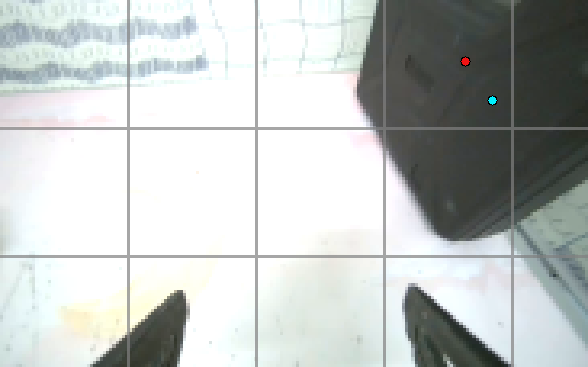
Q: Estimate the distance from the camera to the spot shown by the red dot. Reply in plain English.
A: I'd say 6.0 inches.
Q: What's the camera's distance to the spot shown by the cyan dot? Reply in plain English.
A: 5.4 inches from the camera.
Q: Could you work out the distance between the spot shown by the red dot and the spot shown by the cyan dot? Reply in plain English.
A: Just about 1.3 inches.
